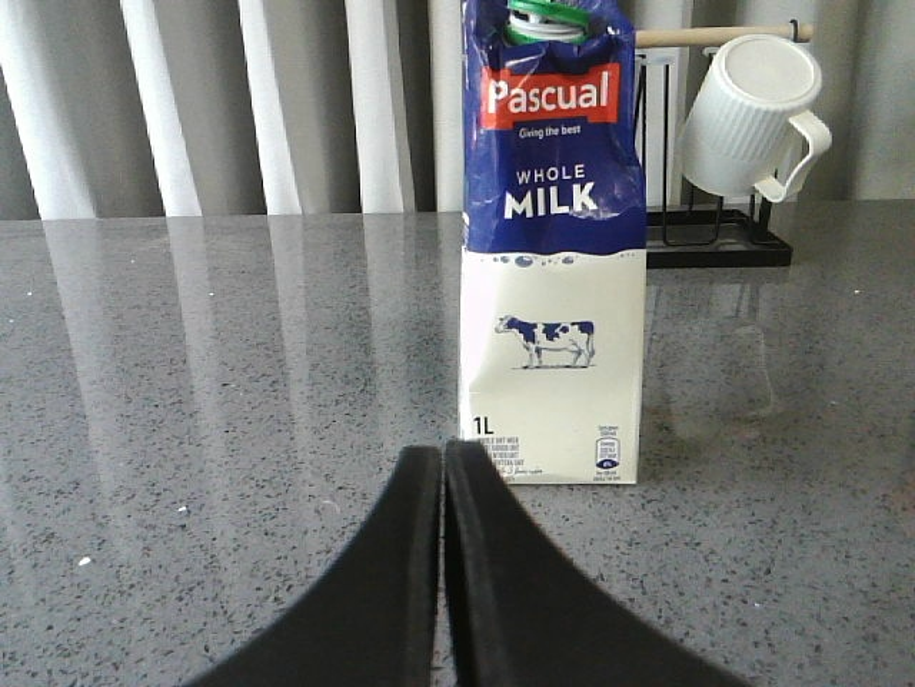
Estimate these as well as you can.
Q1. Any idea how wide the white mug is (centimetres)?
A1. 9.8 centimeters

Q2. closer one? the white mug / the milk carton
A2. the milk carton

